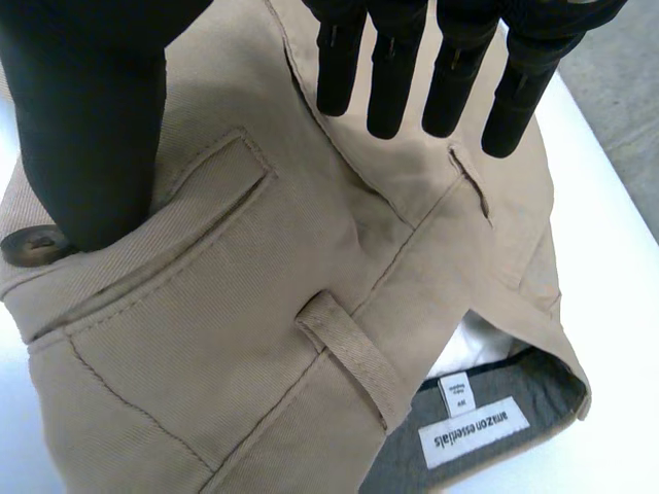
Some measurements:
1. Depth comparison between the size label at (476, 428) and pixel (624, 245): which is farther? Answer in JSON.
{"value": "pixel (624, 245)"}
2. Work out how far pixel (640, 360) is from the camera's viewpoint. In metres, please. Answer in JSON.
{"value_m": 0.338}
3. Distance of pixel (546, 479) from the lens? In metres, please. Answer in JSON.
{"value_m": 0.226}
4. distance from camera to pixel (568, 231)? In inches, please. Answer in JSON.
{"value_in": 15.2}
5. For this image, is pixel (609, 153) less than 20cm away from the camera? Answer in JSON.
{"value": false}
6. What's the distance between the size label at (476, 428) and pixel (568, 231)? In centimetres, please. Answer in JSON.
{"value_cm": 25.5}
